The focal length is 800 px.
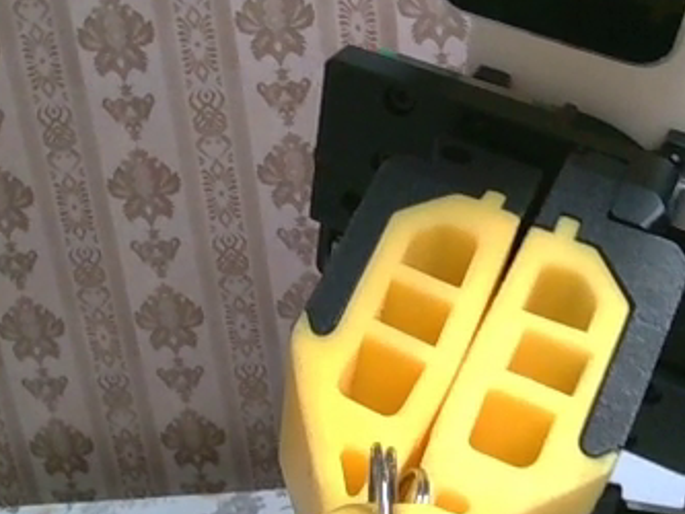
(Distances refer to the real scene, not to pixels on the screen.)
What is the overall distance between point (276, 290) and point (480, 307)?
2.148 ft

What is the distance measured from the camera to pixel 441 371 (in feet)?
0.394

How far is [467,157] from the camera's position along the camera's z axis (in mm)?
148

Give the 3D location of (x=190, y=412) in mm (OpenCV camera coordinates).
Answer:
(-155, 158, 825)

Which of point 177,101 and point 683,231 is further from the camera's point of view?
point 177,101

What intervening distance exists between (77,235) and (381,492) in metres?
0.727

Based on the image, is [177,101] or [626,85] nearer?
[626,85]

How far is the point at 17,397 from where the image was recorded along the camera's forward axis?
0.833 metres

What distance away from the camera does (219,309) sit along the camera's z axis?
2.576 feet

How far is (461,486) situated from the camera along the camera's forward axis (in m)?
0.109

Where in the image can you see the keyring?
(387, 486)

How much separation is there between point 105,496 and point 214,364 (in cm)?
20.7

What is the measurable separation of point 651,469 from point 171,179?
0.486 meters

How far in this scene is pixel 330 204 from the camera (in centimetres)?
17.7

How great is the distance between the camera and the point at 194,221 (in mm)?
758

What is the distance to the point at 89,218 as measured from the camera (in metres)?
0.764

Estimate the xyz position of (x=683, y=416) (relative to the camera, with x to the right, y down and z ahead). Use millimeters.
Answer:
(70, 33, 162)
